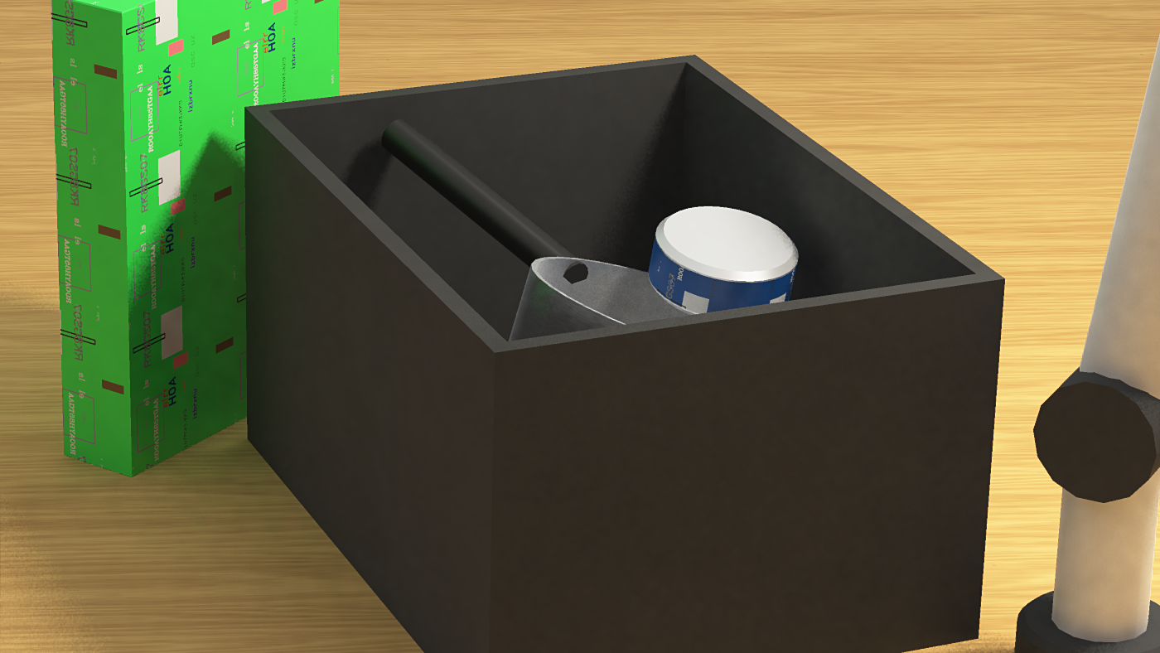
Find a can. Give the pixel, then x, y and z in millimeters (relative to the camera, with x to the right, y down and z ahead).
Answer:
[721, 260], at (82, -38, 2208)

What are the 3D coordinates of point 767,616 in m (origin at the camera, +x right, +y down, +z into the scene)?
(0.103, 0.159, 2.094)

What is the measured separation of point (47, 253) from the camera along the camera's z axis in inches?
104.80

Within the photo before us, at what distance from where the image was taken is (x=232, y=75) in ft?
7.595

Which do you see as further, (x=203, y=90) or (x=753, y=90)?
(x=753, y=90)

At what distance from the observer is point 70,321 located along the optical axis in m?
2.313

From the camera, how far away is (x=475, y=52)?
10.130 ft

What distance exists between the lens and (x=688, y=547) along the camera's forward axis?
2.055 meters

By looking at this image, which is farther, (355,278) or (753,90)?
(753,90)

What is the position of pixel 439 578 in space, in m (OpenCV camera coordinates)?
(-0.077, 0.138, 2.086)

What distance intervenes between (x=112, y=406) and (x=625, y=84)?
37.8 cm

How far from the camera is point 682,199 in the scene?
95.70 inches

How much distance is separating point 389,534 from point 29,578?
8.53 inches

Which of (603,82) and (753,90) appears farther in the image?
(753,90)

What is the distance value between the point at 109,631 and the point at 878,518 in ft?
1.428

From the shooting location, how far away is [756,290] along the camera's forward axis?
2205mm

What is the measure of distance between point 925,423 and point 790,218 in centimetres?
23.9

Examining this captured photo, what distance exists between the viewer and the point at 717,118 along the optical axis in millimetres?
2364
